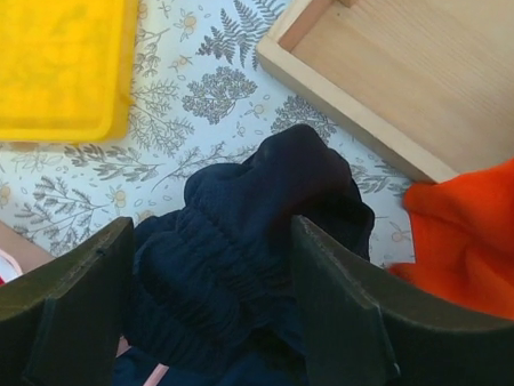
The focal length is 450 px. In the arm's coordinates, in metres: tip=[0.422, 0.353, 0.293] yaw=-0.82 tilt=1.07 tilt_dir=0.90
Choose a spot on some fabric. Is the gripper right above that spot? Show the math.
Fabric: pixel (495, 231)
Spot straight below the gripper: (229, 231)
Error right in the picture ≈ 0.150 m
Error up in the picture ≈ 0.007 m
Picture right, in the arm's axes = (cos(yaw), sin(yaw)) = (cos(-0.82), sin(-0.82)) = (0.682, -0.731)
Picture up, in the arm's axes = (-sin(yaw), cos(yaw)) = (0.731, 0.682)
Move = error right * picture right + error up * picture up = 0.150 * (0.682, -0.731) + 0.007 * (0.731, 0.682) = (0.107, -0.105) m
Target = tip + move = (0.422, 0.353) + (0.107, -0.105) = (0.529, 0.248) m
Length of the move = sqrt(0.107^2 + (-0.105)^2) = 0.150 m
Lined up (within 0.02 m)? 0.150 >= 0.02, so no
